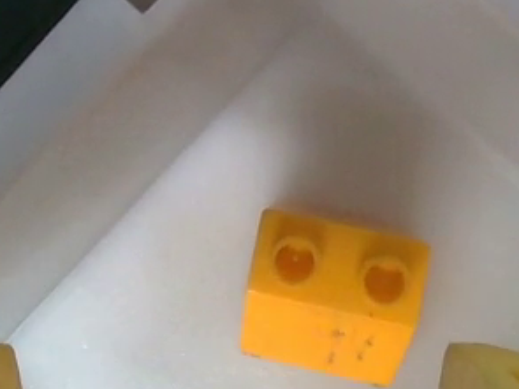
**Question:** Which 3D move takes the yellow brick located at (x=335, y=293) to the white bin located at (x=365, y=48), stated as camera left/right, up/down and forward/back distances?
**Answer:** Right by 1.0 cm, up by 4.9 cm, forward by 2.3 cm

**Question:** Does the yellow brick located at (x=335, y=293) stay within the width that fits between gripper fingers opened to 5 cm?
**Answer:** Yes

